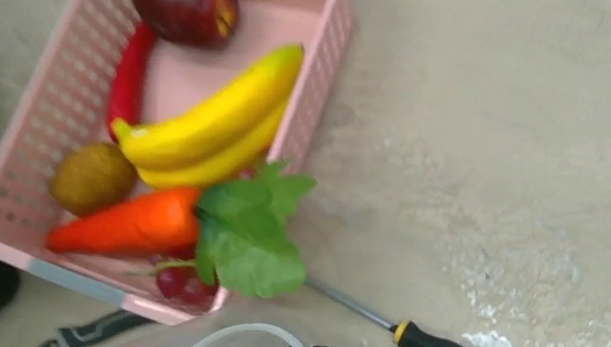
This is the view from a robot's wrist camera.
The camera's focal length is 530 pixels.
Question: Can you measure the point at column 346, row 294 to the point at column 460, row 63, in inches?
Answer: 8.1 in

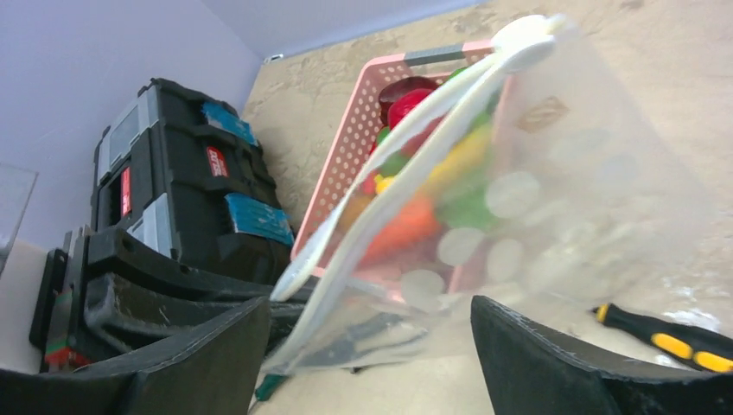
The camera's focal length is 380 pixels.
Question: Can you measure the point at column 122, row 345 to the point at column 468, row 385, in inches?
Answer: 12.5 in

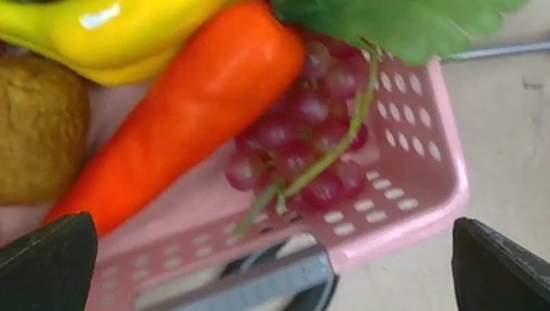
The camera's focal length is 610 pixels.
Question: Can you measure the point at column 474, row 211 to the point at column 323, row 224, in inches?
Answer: 4.9 in

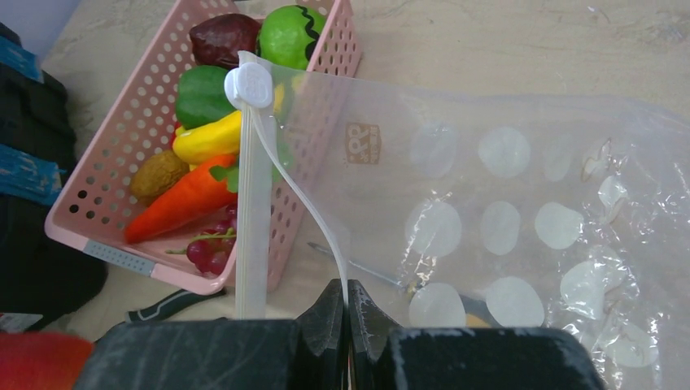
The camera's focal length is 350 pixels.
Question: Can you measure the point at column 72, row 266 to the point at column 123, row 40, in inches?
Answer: 15.8 in

